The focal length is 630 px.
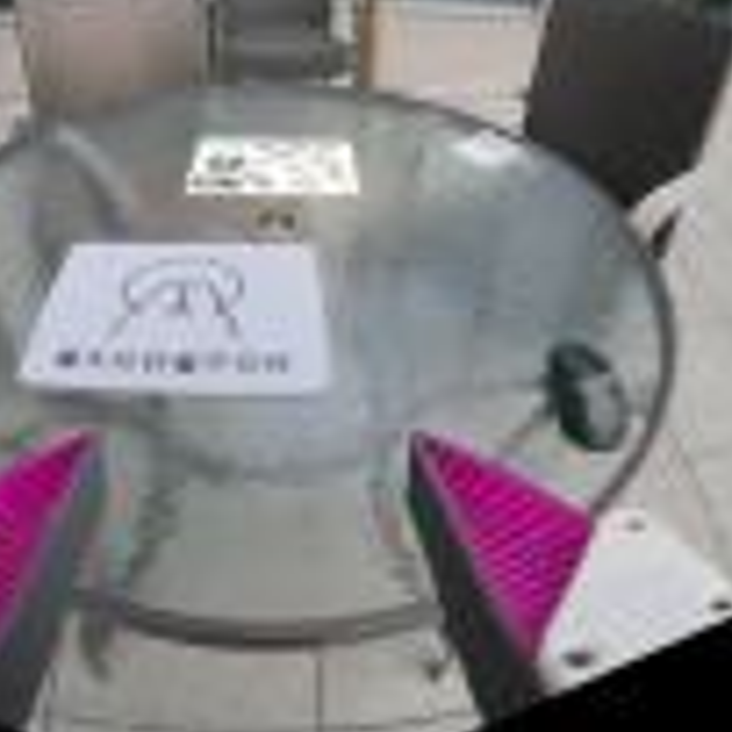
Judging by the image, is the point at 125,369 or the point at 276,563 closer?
the point at 276,563

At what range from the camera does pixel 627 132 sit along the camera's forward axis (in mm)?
1305

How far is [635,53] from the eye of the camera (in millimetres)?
1230

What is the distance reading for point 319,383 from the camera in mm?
525

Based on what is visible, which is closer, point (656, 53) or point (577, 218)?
point (577, 218)

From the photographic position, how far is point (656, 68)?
1.21 metres

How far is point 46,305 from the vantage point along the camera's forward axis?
553 mm

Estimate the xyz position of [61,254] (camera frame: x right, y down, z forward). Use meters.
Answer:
(-0.327, -0.110, 0.615)

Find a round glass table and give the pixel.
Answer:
(520, 297)

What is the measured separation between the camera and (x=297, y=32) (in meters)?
2.40

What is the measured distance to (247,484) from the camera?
0.45 metres

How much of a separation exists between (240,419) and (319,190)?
370mm

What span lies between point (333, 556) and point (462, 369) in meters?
0.21

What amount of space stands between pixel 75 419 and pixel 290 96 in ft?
2.33

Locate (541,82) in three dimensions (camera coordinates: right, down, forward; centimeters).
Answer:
(46.4, -66.7, 141.0)

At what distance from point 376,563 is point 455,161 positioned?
0.60 m

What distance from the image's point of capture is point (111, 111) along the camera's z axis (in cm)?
88.9

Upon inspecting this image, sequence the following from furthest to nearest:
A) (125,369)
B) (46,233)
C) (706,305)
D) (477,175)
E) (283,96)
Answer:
(706,305)
(283,96)
(477,175)
(46,233)
(125,369)
